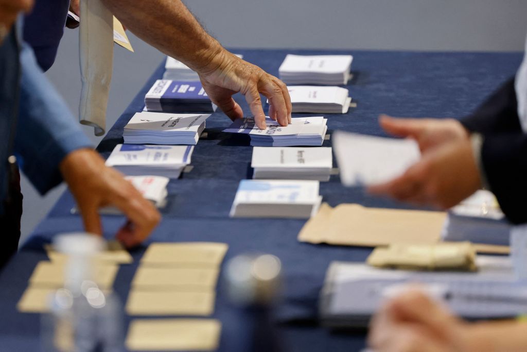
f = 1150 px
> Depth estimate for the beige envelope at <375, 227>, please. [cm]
about 189.2 cm
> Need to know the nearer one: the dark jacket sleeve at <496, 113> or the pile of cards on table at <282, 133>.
the dark jacket sleeve
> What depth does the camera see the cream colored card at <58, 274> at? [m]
about 1.750 m
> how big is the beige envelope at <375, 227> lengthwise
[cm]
about 33.3 cm
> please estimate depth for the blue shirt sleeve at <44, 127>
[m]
about 1.883 m
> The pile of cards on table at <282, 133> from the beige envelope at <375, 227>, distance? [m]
about 0.478 m
